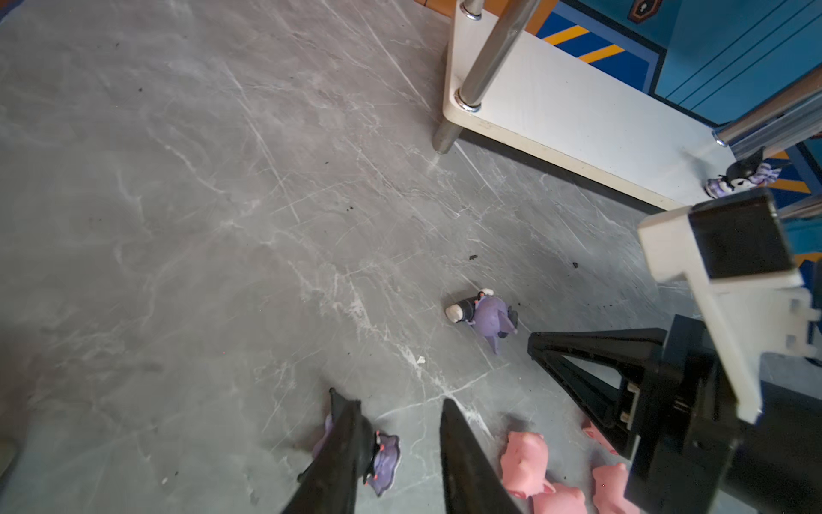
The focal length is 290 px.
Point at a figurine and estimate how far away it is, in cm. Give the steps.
Location: (523, 461)
Endpoints: (501, 468), (547, 460)
Size in pixels = sqrt((547 - 501)**2 + (468 - 460)**2) = 47 px
True size ~ 3.5 cm
Distance from the camera = focal length * true size / size in pixels = 290 * 3.5 / 47 = 21.6 cm
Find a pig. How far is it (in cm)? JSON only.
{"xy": [609, 475], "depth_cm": 24.7}
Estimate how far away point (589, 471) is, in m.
0.260
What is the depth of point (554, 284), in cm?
32.9
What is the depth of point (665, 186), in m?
0.359
